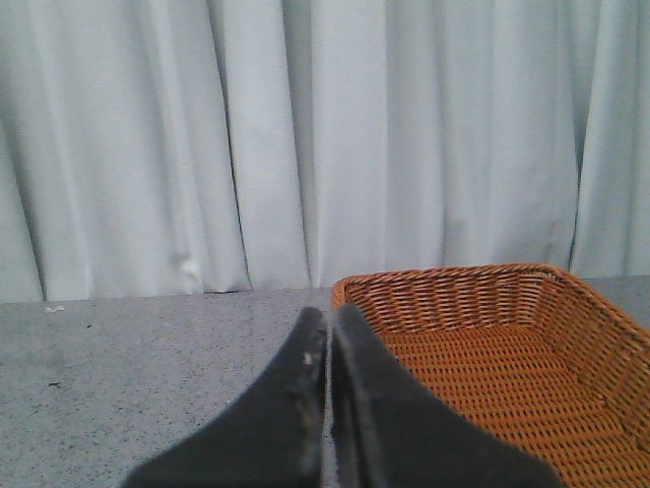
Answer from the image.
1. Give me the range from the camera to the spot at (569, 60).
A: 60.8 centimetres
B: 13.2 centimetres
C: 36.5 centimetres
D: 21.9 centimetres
A
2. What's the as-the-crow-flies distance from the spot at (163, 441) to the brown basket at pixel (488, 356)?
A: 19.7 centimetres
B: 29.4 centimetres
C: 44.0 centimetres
B
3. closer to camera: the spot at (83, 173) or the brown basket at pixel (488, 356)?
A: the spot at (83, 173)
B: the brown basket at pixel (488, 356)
B
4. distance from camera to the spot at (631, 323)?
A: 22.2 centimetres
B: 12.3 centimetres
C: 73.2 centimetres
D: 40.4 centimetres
D
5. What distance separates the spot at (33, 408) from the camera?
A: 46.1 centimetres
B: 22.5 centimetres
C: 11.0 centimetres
A
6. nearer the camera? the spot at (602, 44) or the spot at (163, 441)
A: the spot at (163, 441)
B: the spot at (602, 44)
A
